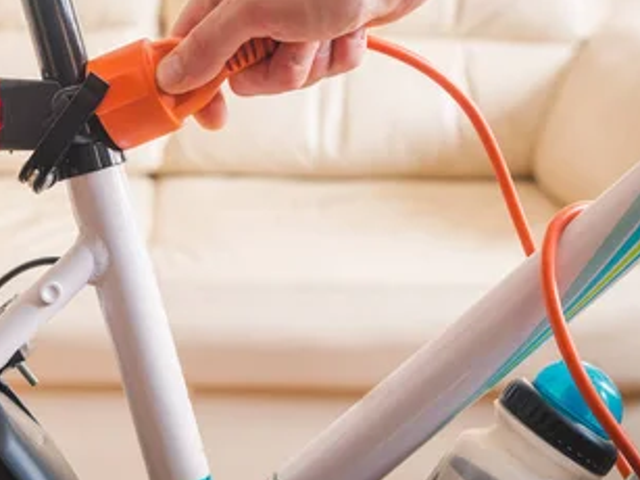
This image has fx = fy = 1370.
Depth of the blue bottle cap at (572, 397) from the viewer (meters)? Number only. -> 0.784
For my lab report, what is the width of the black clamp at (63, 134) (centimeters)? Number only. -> 1.8
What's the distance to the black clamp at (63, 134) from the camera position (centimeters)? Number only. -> 81.7
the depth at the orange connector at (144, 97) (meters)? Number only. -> 0.809
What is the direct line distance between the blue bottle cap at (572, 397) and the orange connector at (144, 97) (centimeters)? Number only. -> 30.2
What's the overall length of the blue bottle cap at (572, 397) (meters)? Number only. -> 0.054
